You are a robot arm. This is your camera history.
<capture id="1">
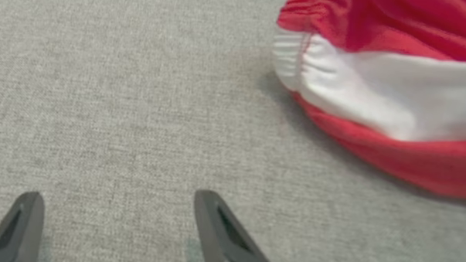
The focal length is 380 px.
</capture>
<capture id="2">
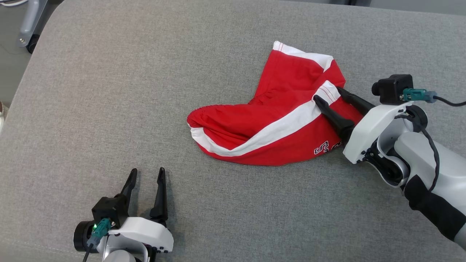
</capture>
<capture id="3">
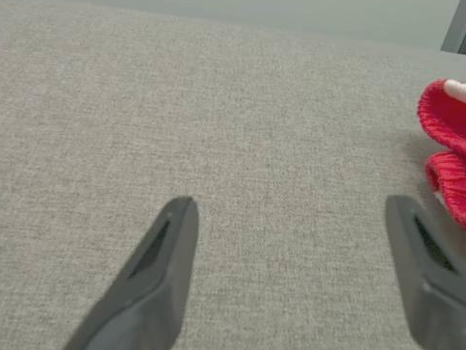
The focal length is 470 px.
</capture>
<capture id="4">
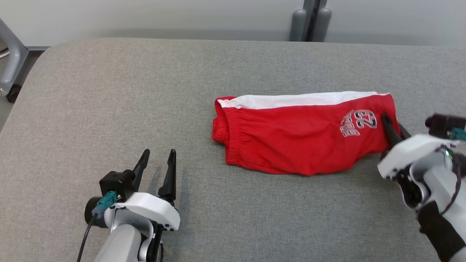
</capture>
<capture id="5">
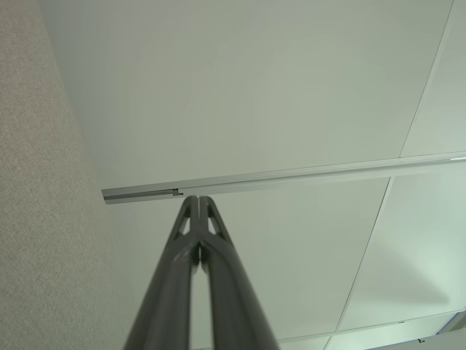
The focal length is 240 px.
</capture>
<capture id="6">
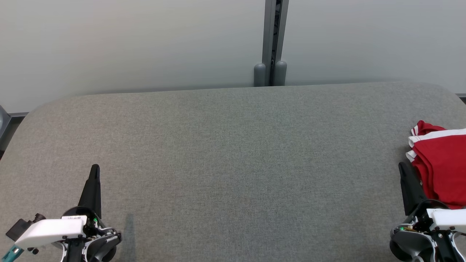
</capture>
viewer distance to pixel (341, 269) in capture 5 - 94.6 centimetres
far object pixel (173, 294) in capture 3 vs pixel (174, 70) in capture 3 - pixel (174, 70) in capture 3
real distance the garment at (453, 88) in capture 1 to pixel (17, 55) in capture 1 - 16.2 centimetres
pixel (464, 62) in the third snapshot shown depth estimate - 33.6 centimetres
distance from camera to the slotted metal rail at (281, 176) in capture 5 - 70.1 centimetres
